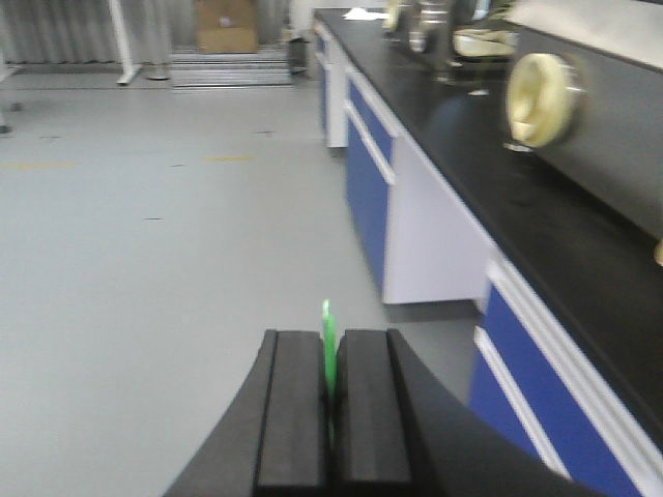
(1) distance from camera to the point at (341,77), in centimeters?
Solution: about 274.0 centimeters
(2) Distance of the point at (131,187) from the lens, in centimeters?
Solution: about 259.5 centimeters
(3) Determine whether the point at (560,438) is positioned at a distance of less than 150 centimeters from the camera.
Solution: yes
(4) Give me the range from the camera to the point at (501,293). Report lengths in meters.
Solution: about 0.795 meters
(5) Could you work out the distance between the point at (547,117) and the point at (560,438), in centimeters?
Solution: about 48.3 centimeters
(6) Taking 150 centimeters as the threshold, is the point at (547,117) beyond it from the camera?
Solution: no
